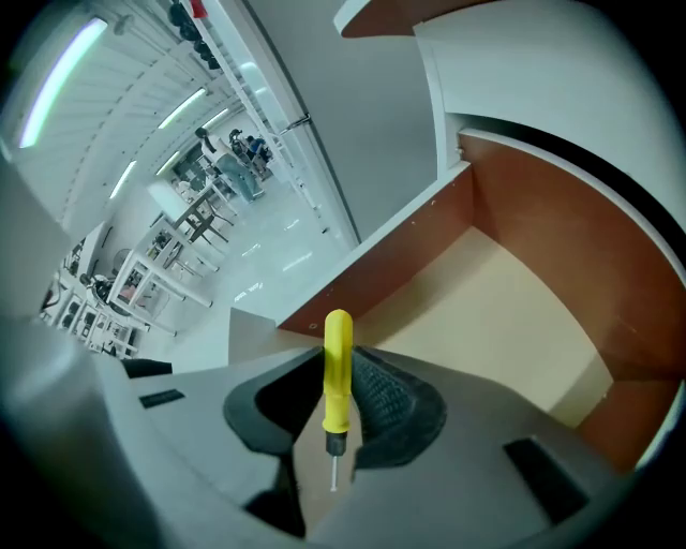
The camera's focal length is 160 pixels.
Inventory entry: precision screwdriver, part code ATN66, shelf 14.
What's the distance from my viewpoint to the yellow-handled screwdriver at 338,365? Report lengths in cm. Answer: 10.2 centimetres
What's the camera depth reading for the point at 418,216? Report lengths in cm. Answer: 14.2 centimetres
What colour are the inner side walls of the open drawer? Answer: They are reddish-brown.
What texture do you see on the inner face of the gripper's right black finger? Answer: It has a bumpy, textured grip surface.
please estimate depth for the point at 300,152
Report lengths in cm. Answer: 41.3 centimetres
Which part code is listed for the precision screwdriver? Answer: The part code listed is ATN66.
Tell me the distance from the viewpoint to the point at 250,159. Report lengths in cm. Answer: 333.3 centimetres
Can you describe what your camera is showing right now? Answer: My gripper is holding a small screwdriver near an open, empty drawer, with a brightly lit room of tables and people in the background.
